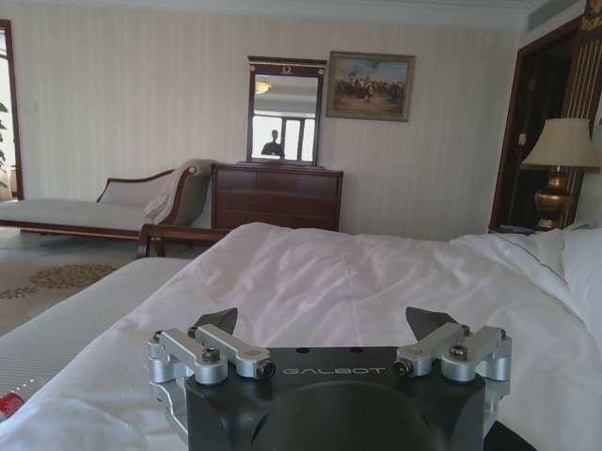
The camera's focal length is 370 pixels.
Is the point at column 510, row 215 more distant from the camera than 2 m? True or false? true
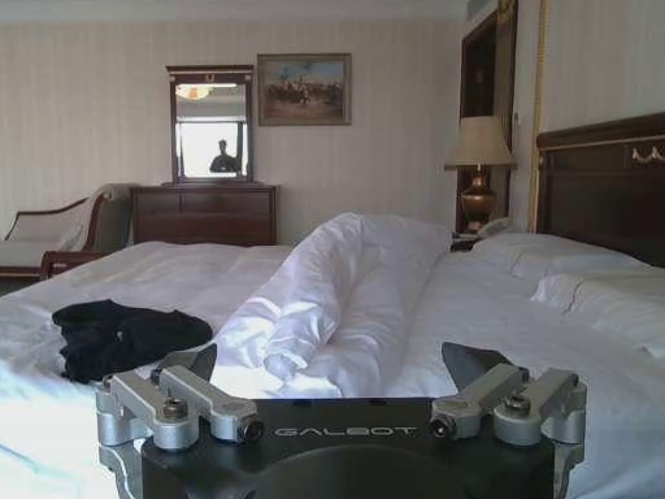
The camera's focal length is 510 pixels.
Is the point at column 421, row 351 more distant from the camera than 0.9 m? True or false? true
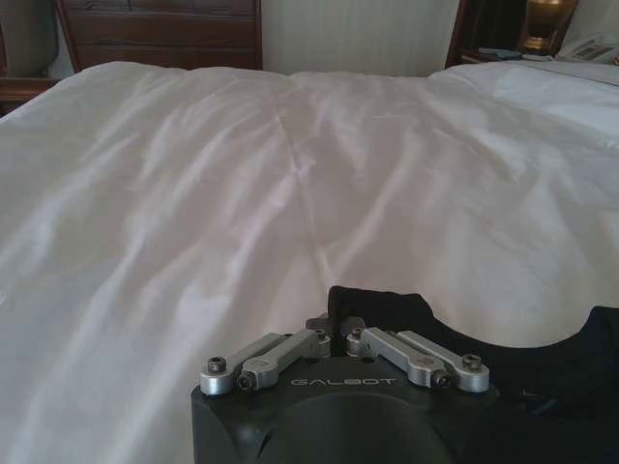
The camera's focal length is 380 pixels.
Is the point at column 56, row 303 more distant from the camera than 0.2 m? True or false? true
